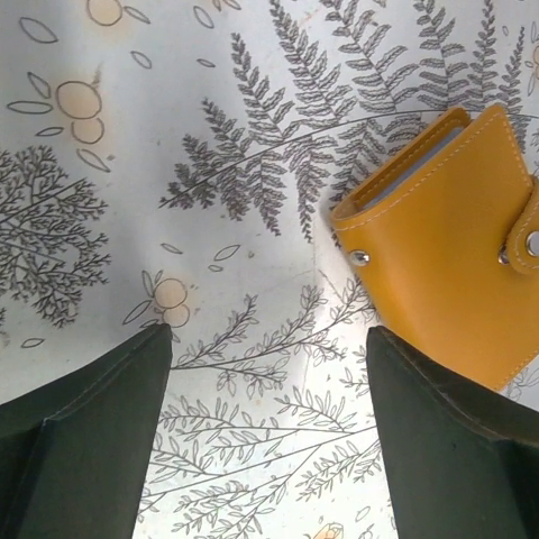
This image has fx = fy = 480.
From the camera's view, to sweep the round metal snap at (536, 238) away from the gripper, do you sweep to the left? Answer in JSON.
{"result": "no"}
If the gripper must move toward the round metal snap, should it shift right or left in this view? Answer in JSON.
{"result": "right"}
